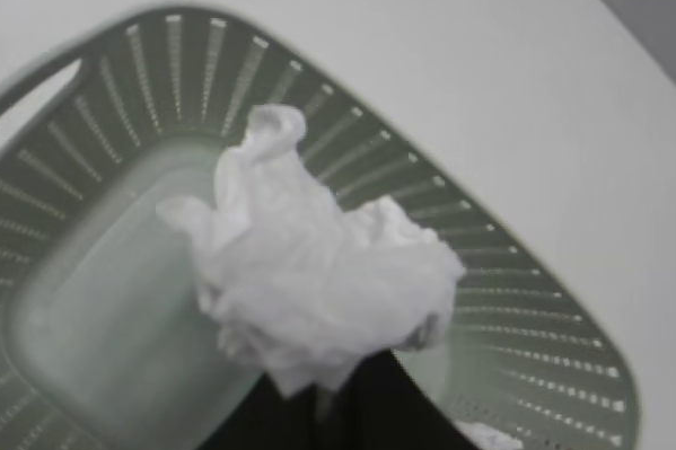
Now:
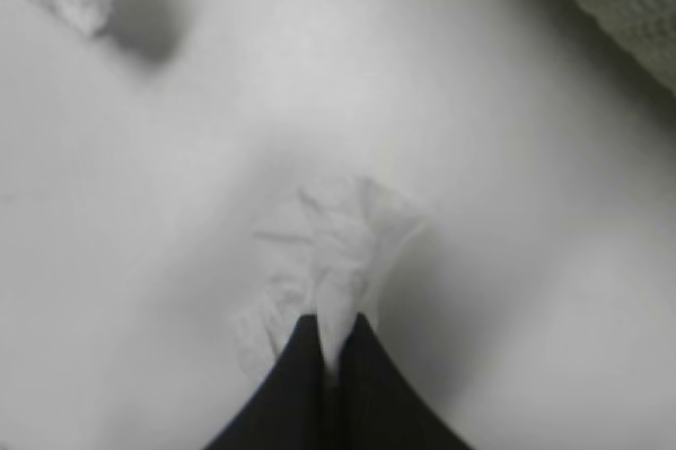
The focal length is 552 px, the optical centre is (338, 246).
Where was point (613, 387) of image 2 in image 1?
out of view
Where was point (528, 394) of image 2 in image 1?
out of view
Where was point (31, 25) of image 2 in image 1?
out of view
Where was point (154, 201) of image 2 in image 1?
out of view
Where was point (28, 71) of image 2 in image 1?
out of view
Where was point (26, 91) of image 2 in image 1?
out of view
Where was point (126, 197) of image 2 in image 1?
out of view
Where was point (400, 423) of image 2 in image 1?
on the gripper
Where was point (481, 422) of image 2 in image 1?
out of view
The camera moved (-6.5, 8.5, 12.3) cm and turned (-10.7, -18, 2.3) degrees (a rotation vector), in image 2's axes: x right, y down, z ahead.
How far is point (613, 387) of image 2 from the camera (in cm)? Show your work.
Match in image 1: out of view, so can't triangulate
Depth ≈ 13.6 cm
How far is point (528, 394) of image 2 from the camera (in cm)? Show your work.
Match in image 1: out of view, so can't triangulate
Depth ≈ 13.8 cm
